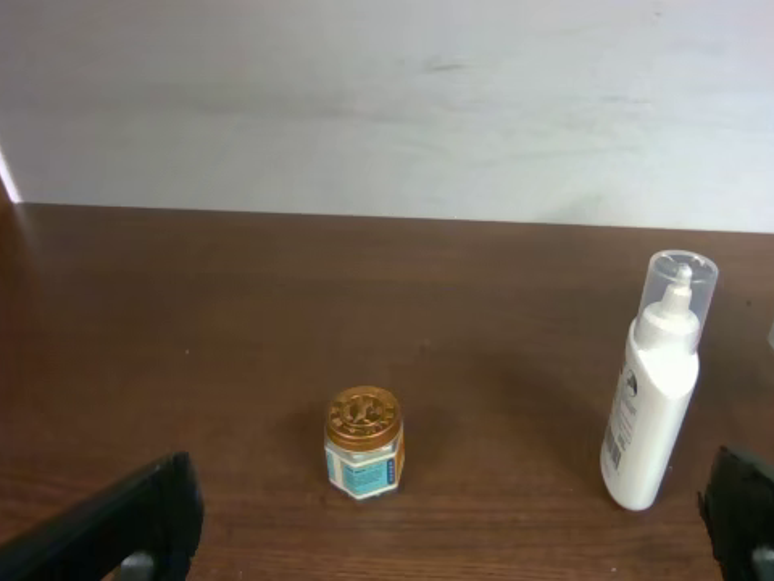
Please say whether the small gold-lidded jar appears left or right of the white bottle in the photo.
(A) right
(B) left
B
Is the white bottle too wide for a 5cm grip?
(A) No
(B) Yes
A
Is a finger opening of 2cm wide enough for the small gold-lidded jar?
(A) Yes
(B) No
B
